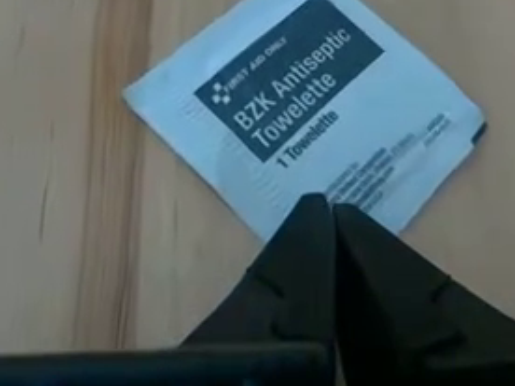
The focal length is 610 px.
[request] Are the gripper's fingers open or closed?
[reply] Closed, or nearly so
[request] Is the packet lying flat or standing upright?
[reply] Lying flat
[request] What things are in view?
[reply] An antiseptic towelette packet, a wooden surface and dark gripper fingers
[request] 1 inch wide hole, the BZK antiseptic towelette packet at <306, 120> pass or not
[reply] no
